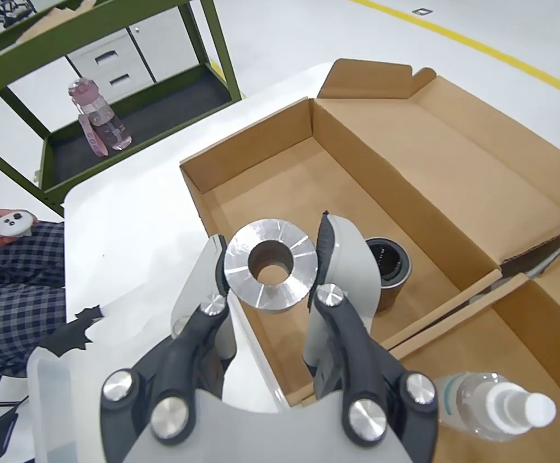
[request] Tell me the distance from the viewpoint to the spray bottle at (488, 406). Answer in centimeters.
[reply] 13.2
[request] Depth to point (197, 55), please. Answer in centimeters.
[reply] 101.6
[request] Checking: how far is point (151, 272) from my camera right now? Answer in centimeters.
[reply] 36.5
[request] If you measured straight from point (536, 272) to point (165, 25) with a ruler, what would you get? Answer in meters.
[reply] 2.100
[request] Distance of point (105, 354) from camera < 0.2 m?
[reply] No
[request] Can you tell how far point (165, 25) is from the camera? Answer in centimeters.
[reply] 156.8
